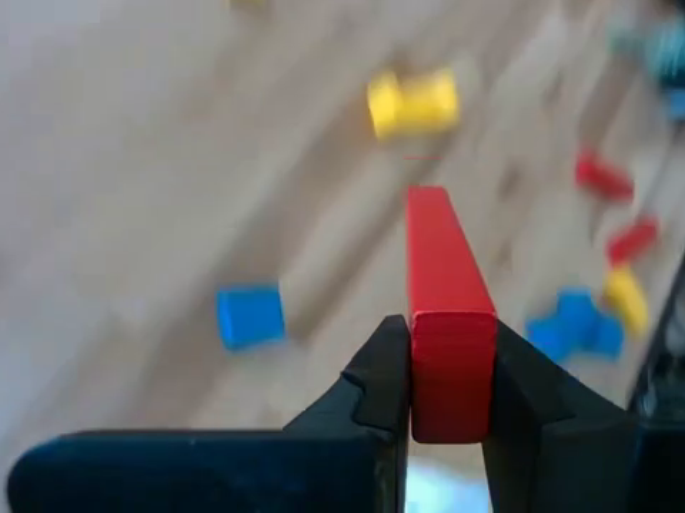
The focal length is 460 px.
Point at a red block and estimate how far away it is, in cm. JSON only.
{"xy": [451, 311], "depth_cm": 8.1}
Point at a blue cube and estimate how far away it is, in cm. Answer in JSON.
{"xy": [249, 305], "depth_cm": 27.0}
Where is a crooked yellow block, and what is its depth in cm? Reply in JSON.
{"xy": [622, 294], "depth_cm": 46.9}
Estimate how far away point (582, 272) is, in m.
0.46
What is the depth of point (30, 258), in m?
0.24
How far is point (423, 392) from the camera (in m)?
0.08
